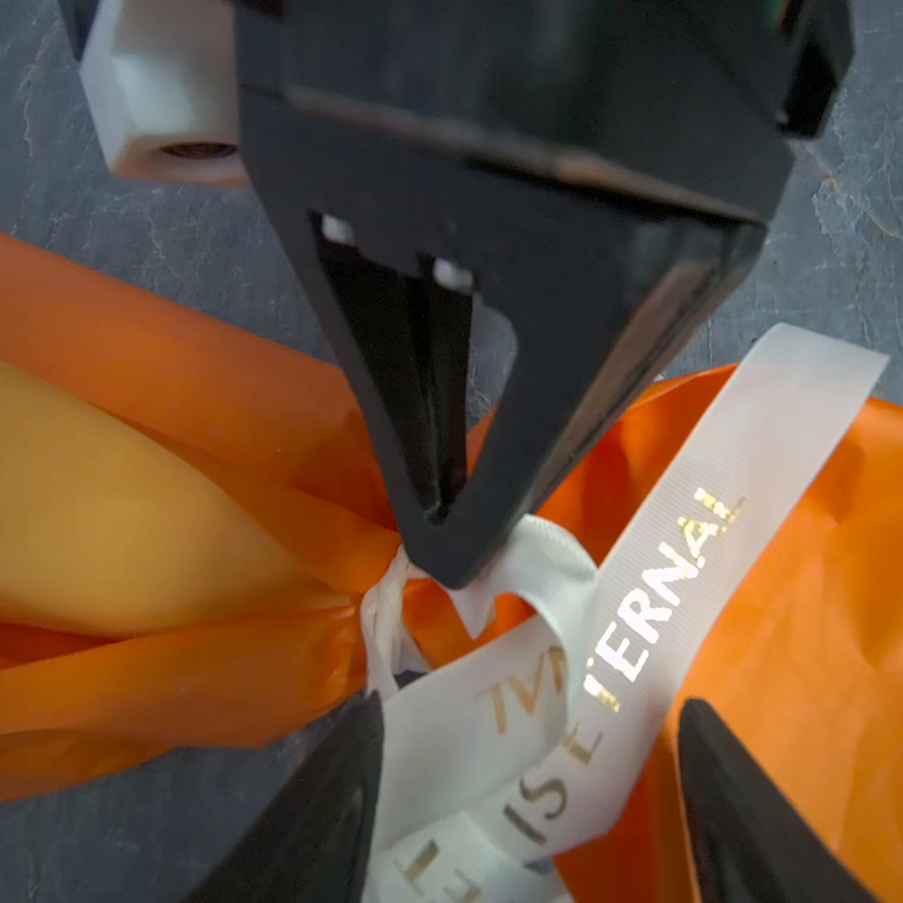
(1) How far past the fingertips, in the pointing direction, is the ribbon at pixel 670,563 in inches?
Solution: 1.1in along the approach axis.
(2) how far is the ribbon at pixel 670,563 off the gripper centerline, left or right in inches?
Solution: 1.3in right or so.
(3) you need to point at the ribbon at pixel 670,563 - up or down in your camera picture?
Solution: Go up to aim at the ribbon at pixel 670,563.
